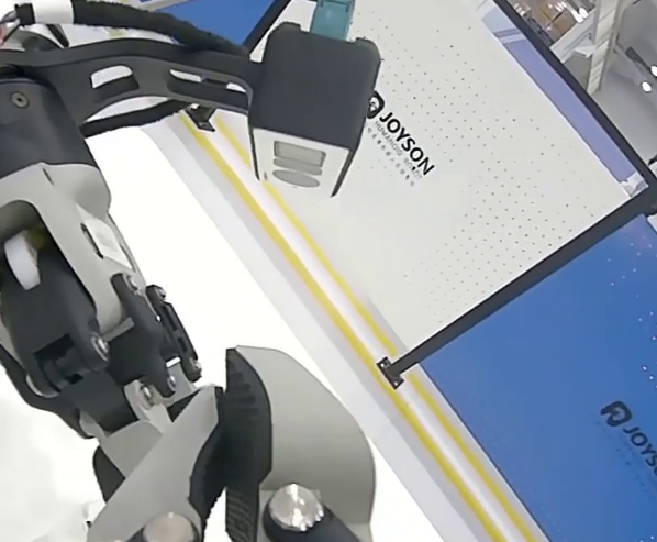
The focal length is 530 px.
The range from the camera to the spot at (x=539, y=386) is 2.07 m.
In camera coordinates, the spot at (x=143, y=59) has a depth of 0.18 m.
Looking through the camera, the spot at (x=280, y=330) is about 0.60 m away.
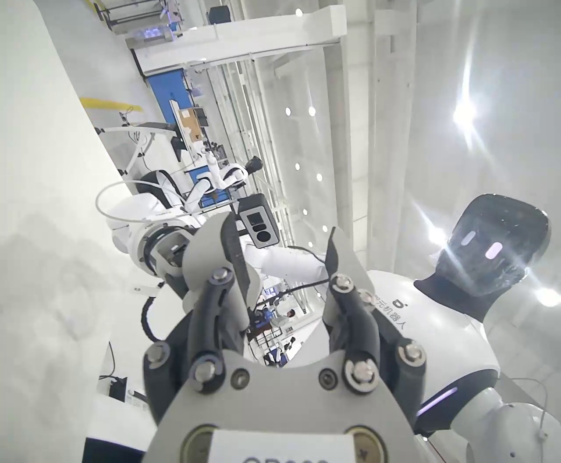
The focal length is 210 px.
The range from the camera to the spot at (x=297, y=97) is 5.98 m.
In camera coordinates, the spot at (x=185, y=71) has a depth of 5.37 m.
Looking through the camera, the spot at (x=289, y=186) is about 7.34 m away.
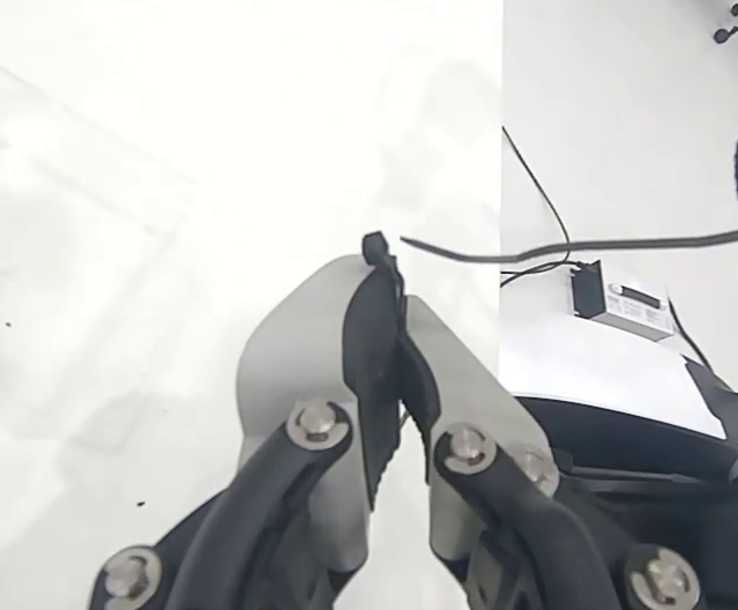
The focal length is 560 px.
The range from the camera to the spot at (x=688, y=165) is 1.78 m.
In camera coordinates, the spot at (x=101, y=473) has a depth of 0.19 m.
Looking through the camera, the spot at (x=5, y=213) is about 0.21 m away.
